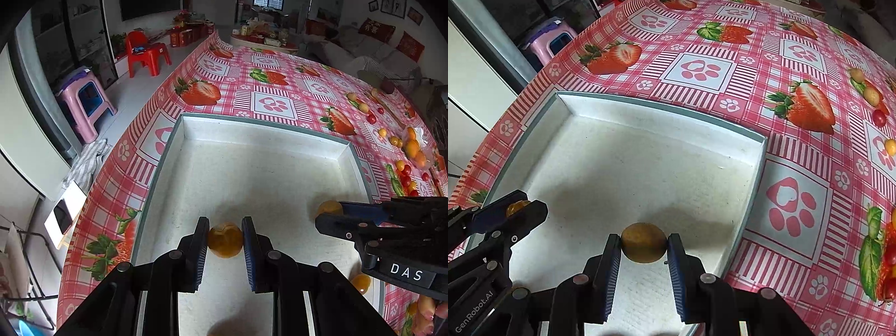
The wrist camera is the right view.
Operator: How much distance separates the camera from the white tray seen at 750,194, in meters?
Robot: 0.107m.
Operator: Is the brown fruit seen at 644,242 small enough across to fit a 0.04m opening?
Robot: Yep.
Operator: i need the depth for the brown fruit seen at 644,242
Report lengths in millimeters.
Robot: 110mm.
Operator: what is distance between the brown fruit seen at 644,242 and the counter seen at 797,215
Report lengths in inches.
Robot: 4.5in.
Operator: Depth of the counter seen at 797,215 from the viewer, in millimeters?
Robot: 119mm.
